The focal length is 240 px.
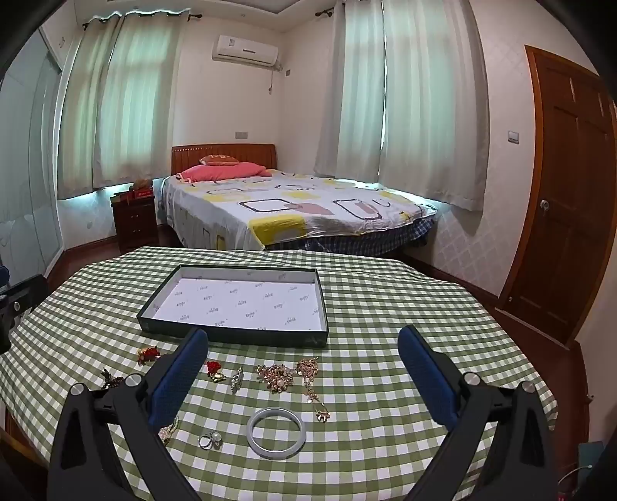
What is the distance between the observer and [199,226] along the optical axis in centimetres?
108.6

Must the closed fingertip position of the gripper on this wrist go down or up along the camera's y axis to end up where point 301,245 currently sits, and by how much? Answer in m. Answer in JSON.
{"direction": "up", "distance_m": 0.108}

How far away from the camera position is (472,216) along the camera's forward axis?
131.2 centimetres

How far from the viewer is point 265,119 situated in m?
2.63

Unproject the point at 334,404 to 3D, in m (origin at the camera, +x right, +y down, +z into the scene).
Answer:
(0.042, 0.177, 0.261)

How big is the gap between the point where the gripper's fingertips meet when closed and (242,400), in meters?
0.20

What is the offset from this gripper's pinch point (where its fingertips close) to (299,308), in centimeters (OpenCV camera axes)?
(-0.4, 4.6, 31.7)

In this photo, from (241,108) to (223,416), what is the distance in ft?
10.11

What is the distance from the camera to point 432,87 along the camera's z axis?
3.726ft

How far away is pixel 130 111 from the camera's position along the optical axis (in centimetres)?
153.3

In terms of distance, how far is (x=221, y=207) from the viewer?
35.19 inches

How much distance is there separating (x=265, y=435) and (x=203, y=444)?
0.07 m

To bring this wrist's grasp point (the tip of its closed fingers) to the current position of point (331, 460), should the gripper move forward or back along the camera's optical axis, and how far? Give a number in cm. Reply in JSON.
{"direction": "forward", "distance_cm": 5.8}

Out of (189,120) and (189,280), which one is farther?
(189,120)

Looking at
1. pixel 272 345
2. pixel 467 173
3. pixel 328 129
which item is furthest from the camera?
pixel 328 129

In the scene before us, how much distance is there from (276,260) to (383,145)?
1.60 m

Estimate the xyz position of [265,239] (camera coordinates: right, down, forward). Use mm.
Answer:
(-114, -82, 756)

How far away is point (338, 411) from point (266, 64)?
341.7cm

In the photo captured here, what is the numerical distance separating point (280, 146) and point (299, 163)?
0.49 m

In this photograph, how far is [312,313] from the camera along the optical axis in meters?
0.43

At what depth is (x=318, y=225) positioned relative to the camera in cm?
87.6

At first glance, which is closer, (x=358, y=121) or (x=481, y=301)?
(x=481, y=301)

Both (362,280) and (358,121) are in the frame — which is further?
(358,121)

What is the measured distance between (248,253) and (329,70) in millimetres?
2172

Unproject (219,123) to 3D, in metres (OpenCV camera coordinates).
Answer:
(-0.955, -1.672, 2.319)

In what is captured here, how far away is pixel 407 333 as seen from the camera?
9.9 centimetres

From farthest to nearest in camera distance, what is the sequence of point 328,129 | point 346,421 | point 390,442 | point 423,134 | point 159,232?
point 159,232 → point 328,129 → point 423,134 → point 346,421 → point 390,442
